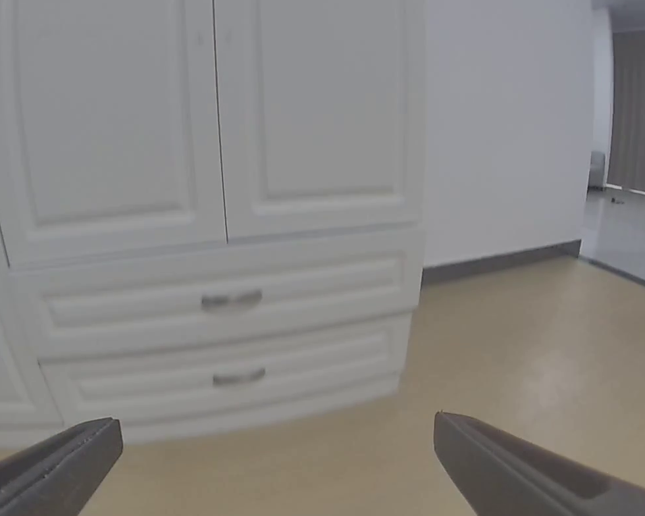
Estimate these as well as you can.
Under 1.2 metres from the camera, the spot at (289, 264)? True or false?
true

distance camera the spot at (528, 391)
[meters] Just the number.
0.845

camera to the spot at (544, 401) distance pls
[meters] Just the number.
0.800

